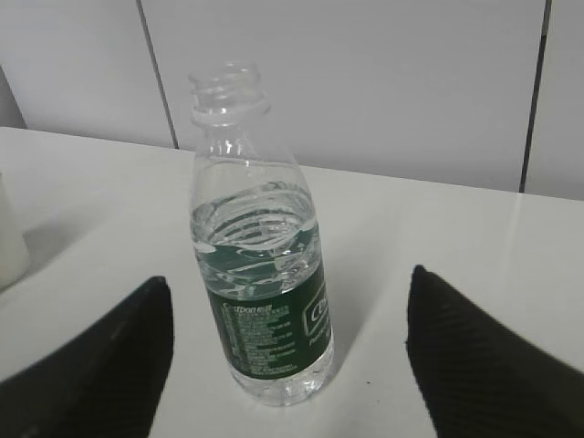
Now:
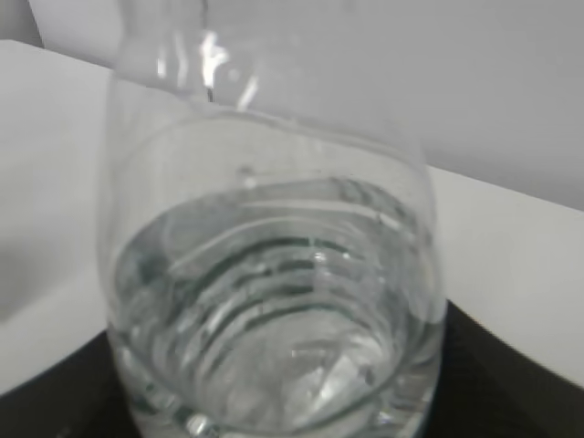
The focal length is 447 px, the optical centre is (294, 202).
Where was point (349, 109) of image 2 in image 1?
[275, 152]
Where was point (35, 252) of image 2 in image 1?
[82, 270]
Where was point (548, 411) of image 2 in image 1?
on the gripper
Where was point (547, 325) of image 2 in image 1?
[389, 248]
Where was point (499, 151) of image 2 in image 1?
[370, 164]
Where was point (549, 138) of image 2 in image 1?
[394, 151]
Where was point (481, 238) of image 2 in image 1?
[358, 214]
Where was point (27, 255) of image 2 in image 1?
[78, 273]
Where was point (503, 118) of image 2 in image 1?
[367, 143]
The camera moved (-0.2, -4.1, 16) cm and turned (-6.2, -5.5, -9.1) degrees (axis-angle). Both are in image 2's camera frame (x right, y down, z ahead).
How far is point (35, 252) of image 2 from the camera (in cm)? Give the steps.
Same point in image 1: (82, 270)
Lens distortion: small
Corrected for the turn = (82, 270) rotated by (6.2, 5.5, 9.1) degrees = (130, 190)
Disparity in x = 130 - 35 = 95 px
Pixels from centre = 130 - 294 = -164 px
Depth = (focal length × move right - pixels from centre × move ahead) / disparity = (447 × (-0.2) - (-164) × 16) / 95 = (-89.4 - (-2624)) / 95 = 2534.6 / 95 = 26.7 cm
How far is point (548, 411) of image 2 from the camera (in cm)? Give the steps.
Same point in image 1: it moves with the camera, so can't triangulate
Depth by eye ≈ 6.2 cm
